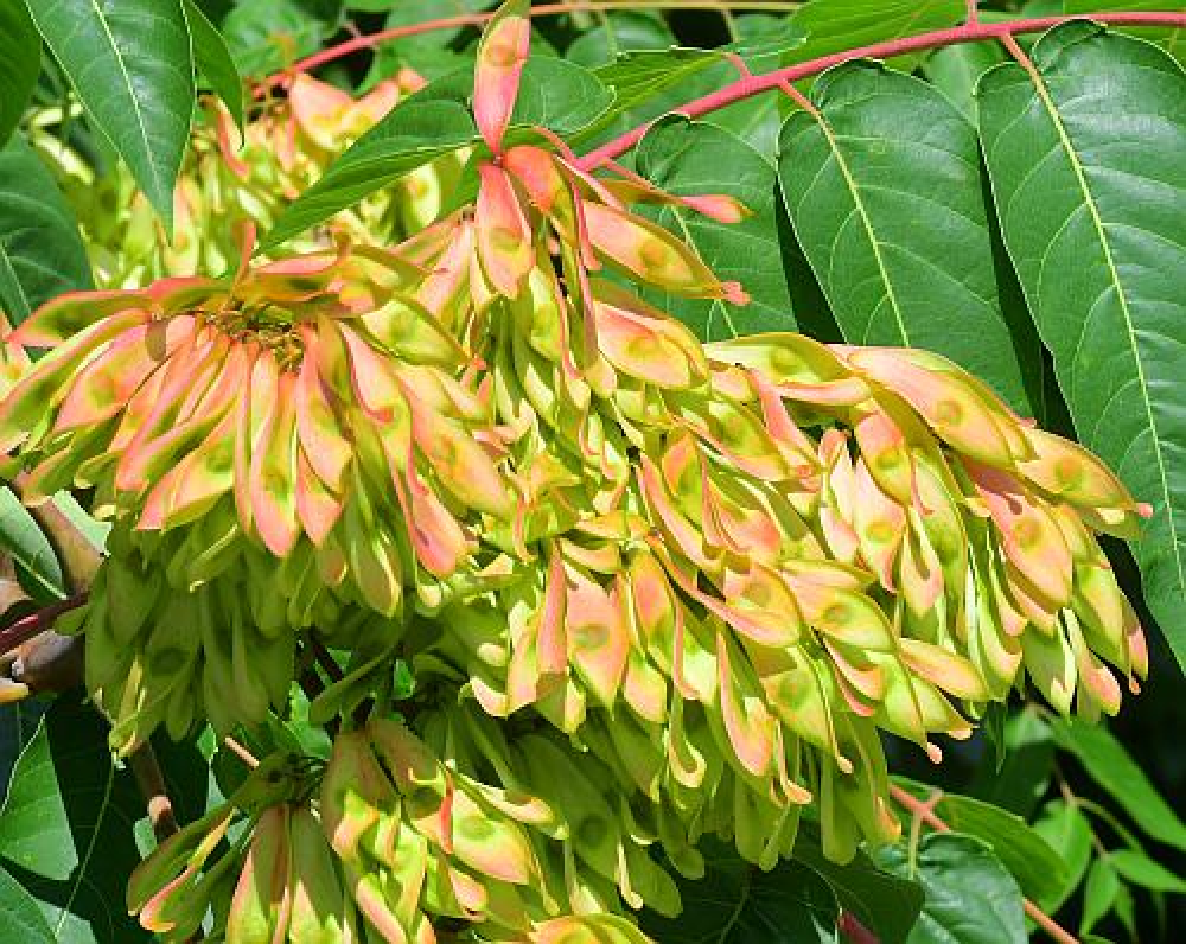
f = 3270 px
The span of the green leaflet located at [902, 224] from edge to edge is 41 mm.
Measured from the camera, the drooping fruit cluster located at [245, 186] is 940 mm away.
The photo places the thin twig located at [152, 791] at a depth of 697 mm.
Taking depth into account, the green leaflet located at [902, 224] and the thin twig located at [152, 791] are 203 mm apart.
